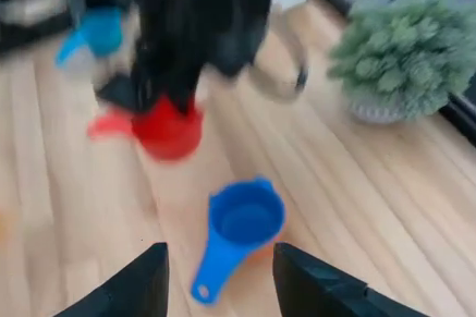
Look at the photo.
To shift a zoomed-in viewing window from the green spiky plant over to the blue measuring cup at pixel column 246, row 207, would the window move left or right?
left
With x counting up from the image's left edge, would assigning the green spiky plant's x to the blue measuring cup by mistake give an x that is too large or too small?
too large
